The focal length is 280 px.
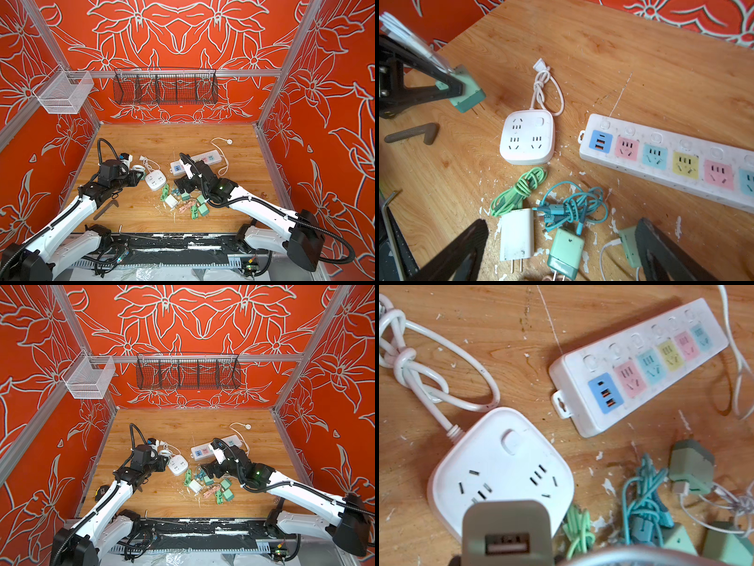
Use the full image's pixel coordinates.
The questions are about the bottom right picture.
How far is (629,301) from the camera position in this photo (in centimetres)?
41.4

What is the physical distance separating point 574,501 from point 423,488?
0.140 m

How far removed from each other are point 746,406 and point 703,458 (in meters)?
0.202

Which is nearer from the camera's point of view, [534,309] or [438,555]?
[438,555]

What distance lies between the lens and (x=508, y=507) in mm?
83

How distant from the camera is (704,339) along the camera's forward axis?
17.02 inches

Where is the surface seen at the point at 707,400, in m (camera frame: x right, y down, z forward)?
(0.192, -0.035, 0.453)

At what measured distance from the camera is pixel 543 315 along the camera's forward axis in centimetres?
31.8

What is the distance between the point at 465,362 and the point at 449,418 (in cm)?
5.4

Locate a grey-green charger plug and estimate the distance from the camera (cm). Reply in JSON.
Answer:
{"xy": [506, 543], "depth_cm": 8.0}

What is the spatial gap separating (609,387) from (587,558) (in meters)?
0.240

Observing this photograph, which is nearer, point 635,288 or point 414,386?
point 414,386

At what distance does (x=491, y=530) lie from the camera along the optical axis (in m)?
0.079

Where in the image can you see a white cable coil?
(622, 565)

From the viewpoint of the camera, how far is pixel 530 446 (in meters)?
0.231

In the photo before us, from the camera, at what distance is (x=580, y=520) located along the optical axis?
250mm

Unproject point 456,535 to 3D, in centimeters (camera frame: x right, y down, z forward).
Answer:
(-7.6, 7.1, 18.8)

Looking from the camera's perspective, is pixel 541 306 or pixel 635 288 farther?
pixel 635 288

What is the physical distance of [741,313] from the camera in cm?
59.8
